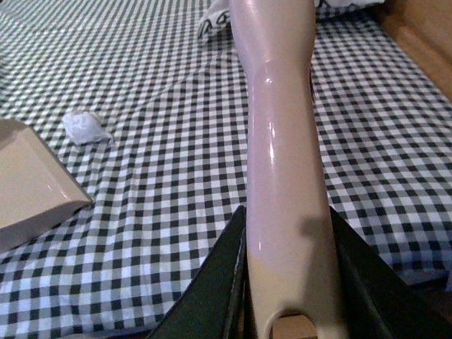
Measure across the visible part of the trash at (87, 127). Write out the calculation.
True size ≈ 4.8 cm
Opposite edges: (87, 111), (88, 142)
Apparent size = sqrt((88 - 87)^2 + (142 - 111)^2) = 31 px
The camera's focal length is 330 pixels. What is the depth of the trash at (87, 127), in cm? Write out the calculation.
Distance from the camera = focal length * true size / apparent size = 330 * 4.8 / 31 = 51.1 cm
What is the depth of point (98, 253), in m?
0.383
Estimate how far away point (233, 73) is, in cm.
61.5
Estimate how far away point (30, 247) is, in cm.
39.6
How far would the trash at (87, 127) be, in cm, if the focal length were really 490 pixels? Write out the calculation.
Distance from the camera = focal length * true size / apparent size = 490 * 4.8 / 31 = 75.9 cm
